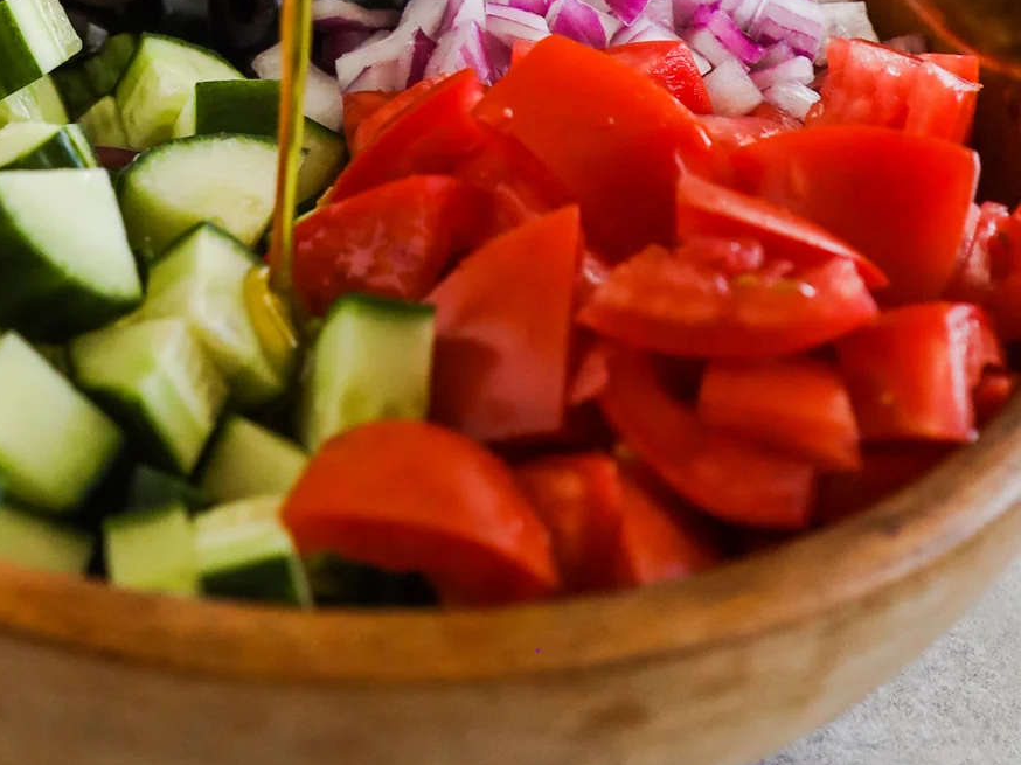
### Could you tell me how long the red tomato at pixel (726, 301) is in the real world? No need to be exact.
2 inches, roughly.

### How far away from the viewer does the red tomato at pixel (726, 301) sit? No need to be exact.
That's 19 inches.

